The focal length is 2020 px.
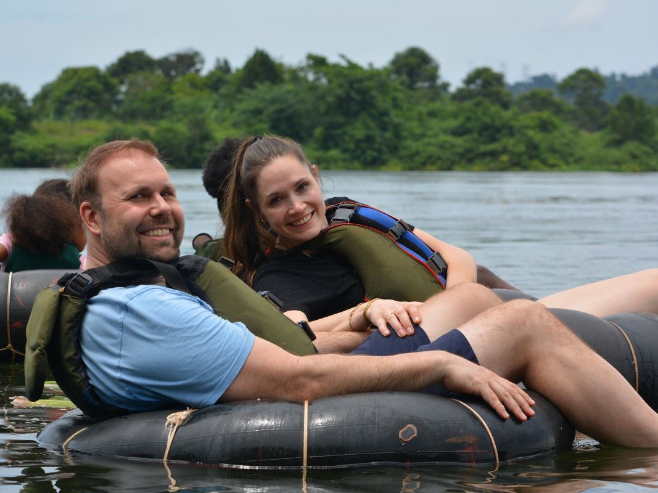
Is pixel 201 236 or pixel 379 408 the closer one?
pixel 379 408

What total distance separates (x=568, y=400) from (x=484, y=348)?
1.38 feet

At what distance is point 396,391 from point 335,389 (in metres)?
0.25

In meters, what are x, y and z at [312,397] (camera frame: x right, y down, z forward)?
(-0.06, 0.56, 7.42)

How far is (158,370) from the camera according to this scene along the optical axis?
7050 mm

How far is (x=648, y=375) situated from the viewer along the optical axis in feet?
31.9

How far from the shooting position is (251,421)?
728cm

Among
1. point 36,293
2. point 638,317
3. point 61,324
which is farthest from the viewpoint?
point 36,293

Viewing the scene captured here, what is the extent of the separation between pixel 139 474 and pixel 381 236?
3.00 m

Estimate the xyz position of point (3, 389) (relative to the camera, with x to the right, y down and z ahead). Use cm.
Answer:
(-187, 82, 1157)

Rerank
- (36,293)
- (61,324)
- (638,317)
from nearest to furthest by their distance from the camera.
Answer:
1. (61,324)
2. (638,317)
3. (36,293)

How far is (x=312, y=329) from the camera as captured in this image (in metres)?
8.86

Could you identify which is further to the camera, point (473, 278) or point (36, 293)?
point (36, 293)

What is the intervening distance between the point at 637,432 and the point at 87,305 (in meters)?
2.20

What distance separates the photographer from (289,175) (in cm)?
958

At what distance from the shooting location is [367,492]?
685 cm

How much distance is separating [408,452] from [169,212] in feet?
4.11

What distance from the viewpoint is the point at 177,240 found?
7.66 m

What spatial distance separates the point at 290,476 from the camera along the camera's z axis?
7.28 meters

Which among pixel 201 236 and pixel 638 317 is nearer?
pixel 638 317

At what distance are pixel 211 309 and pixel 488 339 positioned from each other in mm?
1044

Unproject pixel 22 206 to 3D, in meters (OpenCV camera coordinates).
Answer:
(-2.10, -0.27, 13.84)

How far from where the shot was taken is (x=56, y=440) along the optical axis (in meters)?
8.20
